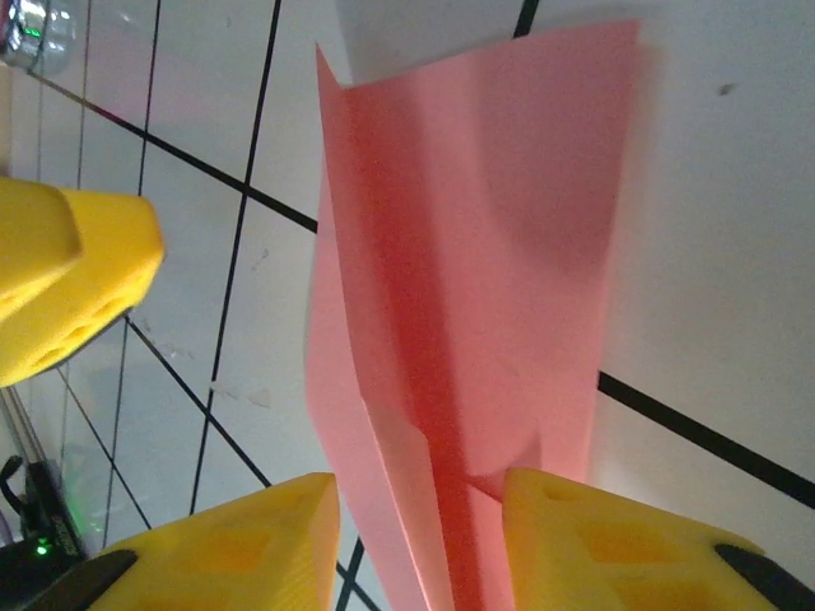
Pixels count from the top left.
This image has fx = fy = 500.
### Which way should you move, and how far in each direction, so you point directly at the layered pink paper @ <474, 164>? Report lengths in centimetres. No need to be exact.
1 to the right, 5 up

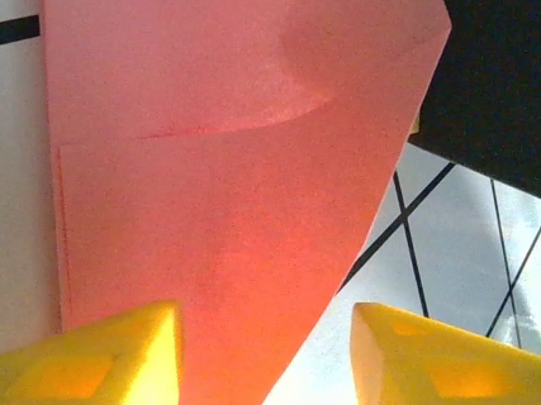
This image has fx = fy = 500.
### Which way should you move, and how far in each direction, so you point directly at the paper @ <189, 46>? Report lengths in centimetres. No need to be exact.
2 to the left, 4 up

